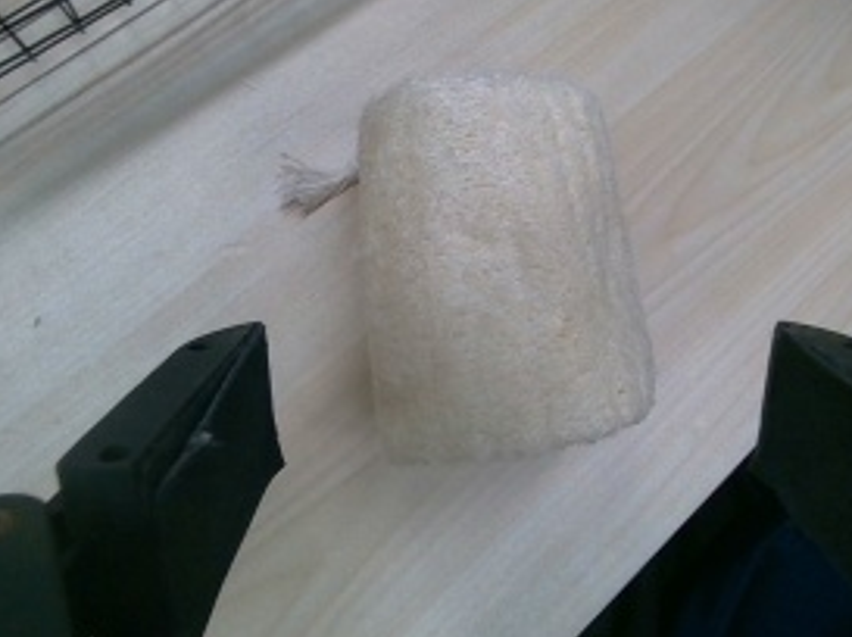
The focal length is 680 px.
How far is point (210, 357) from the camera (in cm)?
8.7
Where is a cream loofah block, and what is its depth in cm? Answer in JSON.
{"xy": [510, 341], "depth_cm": 12.9}
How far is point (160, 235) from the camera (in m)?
0.17
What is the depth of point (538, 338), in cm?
12.9
